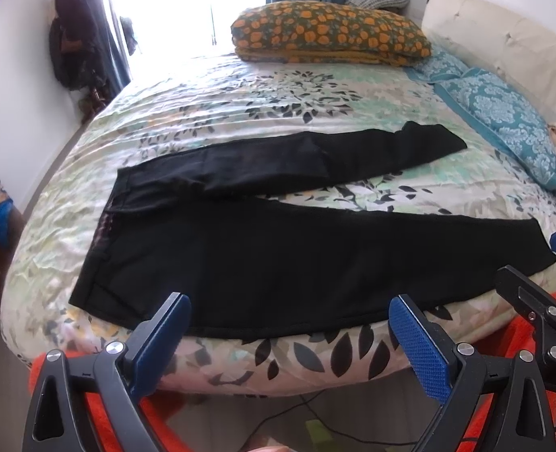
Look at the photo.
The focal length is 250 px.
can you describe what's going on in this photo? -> a pair of dark pants is spread out on a bed with a leafy, floral cover, and there are patterned pillows toward the back and right. two gripper arms with blue pads reach in from the bottom, with something bright red near them. strong light comes in at the top of the view.
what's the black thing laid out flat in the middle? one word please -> pants
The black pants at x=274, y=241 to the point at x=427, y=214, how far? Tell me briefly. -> Approximately 280 millimetres.
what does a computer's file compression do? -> it makes files take up less storage space by encoding their data more efficiently.
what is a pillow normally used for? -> it's used to support your head while you rest or sleep.
